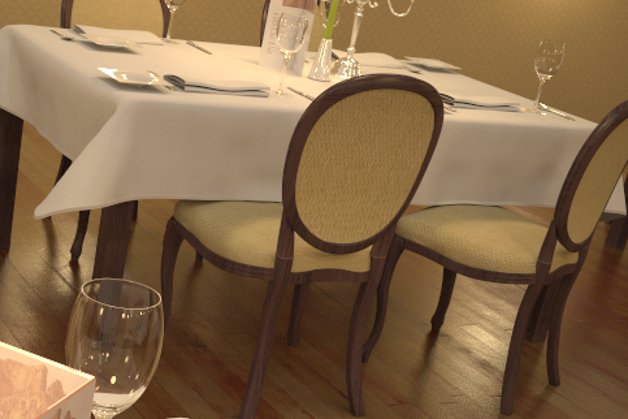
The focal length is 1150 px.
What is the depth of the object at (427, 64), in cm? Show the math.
Edge pixels: (401, 59), (461, 70)
Physical span ≈ 22.7 cm
Apparent span = √((461 - 401)² + (70 - 59)²) = 61 px
Depth = focal length × physical span / apparent span = 1150 × 22.7 / 61 = 428.0 cm
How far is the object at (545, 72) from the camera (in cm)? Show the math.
Edge pixels: (552, 40), (536, 113)
Physical span ≈ 24.1 cm
Apparent span = √((552 - 536)² + (113 - 40)²) = 75 px
Depth = focal length × physical span / apparent span = 1150 × 24.1 / 75 = 369.5 cm
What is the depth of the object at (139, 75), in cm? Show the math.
Edge pixels: (98, 69), (171, 86)
Physical span ≈ 20.3 cm
Apparent span = √((171 - 98)² + (86 - 69)²) = 75 px
Depth = focal length × physical span / apparent span = 1150 × 20.3 / 75 = 311.3 cm
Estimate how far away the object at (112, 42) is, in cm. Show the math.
Edge pixels: (82, 39), (136, 45)
Physical span ≈ 17.1 cm
Apparent span = √((136 - 82)² + (45 - 39)²) = 54 px
Depth = focal length × physical span / apparent span = 1150 × 17.1 / 54 = 364.2 cm
